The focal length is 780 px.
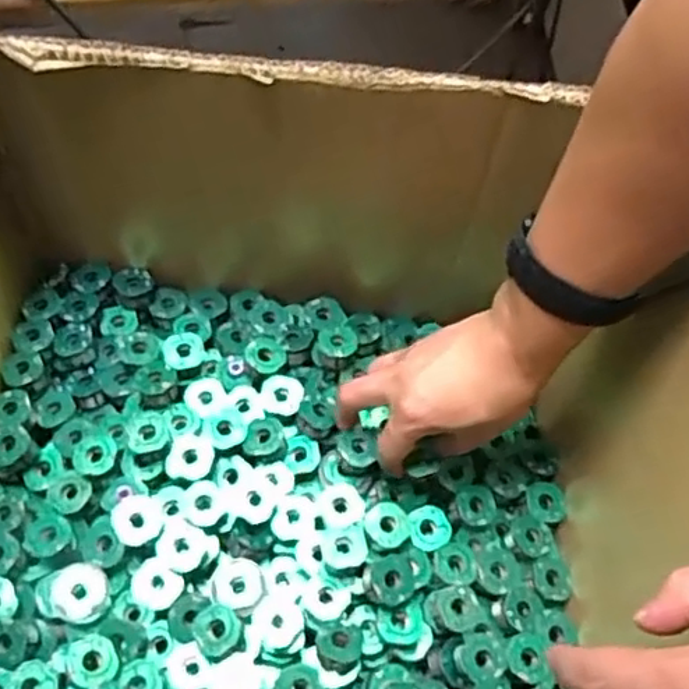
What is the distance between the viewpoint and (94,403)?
1.996 feet

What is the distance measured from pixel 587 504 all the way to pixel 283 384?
235 millimetres

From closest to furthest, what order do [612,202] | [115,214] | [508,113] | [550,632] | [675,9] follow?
[675,9]
[612,202]
[508,113]
[550,632]
[115,214]

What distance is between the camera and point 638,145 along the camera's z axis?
0.348 metres

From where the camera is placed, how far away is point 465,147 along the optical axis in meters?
0.510

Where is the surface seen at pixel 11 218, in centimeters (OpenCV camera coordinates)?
(-24.3, -9.2, 56.5)

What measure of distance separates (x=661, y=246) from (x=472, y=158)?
0.165 m

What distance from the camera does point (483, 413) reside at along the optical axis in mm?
482

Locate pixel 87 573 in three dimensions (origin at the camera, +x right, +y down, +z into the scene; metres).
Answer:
(-0.178, 0.158, 0.526)

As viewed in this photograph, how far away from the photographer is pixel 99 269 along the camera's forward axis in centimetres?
64.1

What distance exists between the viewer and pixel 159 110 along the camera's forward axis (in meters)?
0.527

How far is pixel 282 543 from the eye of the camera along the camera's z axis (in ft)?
1.798

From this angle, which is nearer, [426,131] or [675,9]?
[675,9]

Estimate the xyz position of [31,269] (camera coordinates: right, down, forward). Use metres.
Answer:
(-0.243, -0.058, 0.600)

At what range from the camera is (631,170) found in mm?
358

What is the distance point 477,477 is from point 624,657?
0.278 meters

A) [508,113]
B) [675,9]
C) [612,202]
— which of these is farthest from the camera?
[508,113]

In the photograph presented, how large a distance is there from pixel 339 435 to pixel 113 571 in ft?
0.615

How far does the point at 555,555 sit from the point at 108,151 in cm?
43.5

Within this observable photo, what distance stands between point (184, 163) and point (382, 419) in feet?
0.773

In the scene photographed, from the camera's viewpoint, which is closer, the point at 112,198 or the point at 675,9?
the point at 675,9

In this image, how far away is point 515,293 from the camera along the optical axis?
45.8 centimetres

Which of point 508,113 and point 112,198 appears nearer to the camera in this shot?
point 508,113
